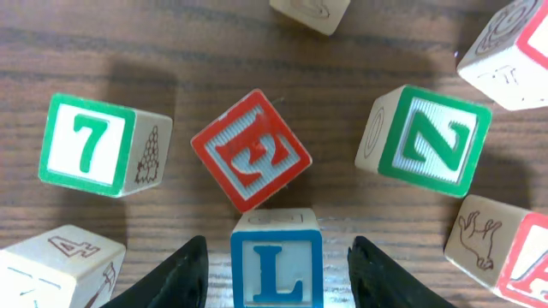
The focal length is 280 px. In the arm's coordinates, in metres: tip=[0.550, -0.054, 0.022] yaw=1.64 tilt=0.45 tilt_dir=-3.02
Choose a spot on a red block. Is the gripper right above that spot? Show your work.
Red block: at (251, 150)
Going straight down, the gripper lands at: (273, 252)
Gap right in the picture ~ -0.008 m
Gap up in the picture ~ 0.036 m
Picture right, in the arm's axes = (cos(yaw), sin(yaw)) = (cos(1.64), sin(1.64)) = (-0.069, 0.998)
Picture up, in the arm's axes = (-sin(yaw), cos(yaw)) = (-0.998, -0.069)
Move = gap right * picture right + gap up * picture up = -0.008 * (-0.069, 0.998) + 0.036 * (-0.998, -0.069) = (-0.035, -0.010) m
New position = tip + move = (0.550, -0.054) + (-0.035, -0.010) = (0.515, -0.064) m
Length of the move = sqrt((-0.035)**2 + (-0.010)**2) = 0.036 m
Lined up (within 0.02 m)? 0.036 >= 0.02, so no
